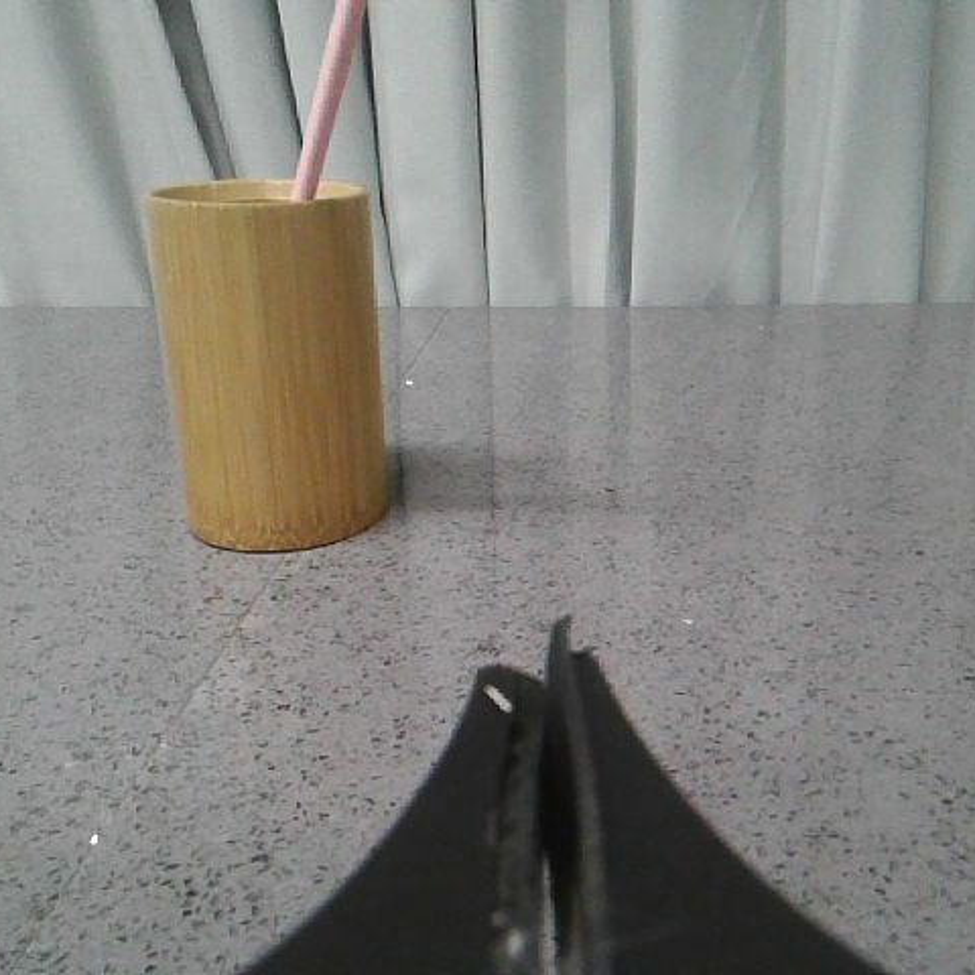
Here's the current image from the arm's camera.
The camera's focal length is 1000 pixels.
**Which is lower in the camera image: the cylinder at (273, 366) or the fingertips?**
The fingertips.

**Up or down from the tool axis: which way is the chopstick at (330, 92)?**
Up.

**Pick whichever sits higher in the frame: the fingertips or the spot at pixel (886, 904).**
The fingertips.

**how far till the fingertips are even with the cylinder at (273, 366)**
25 cm.

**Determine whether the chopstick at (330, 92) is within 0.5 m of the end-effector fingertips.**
Yes.

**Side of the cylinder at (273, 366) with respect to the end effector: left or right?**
Left.

